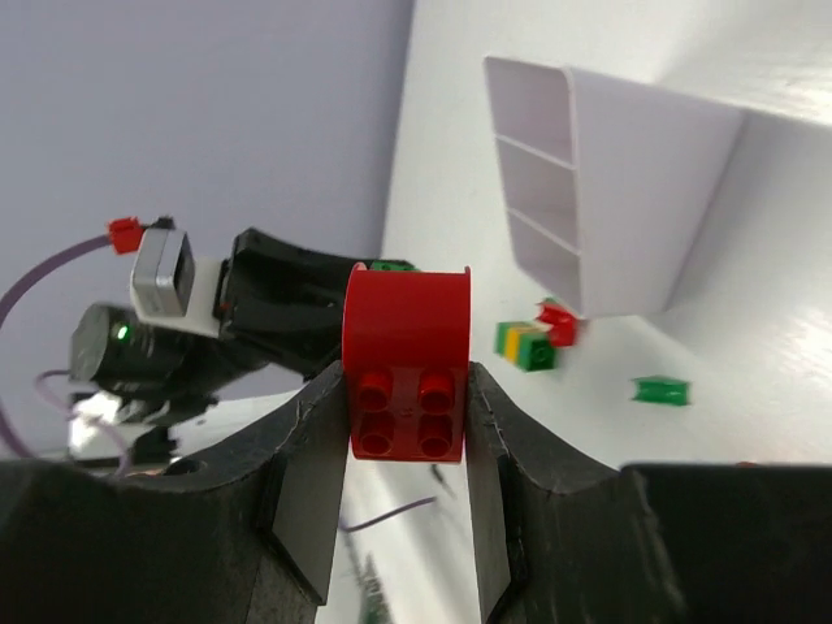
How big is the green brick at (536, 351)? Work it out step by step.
Physical size ≈ 3.7 cm
Opposite edges: (536, 332), (536, 371)
Apparent size = 371 − 332 = 39 px
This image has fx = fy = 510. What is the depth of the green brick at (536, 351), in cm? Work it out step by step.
Depth = focal length × physical size / apparent size = 510 × 3.7 / 39 = 48.4 cm
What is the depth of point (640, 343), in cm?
37.9
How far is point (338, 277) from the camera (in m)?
0.363
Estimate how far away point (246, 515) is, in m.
0.062
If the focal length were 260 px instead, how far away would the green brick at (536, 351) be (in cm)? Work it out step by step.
Depth = focal length × physical size / apparent size = 260 × 3.7 / 39 = 24.7 cm
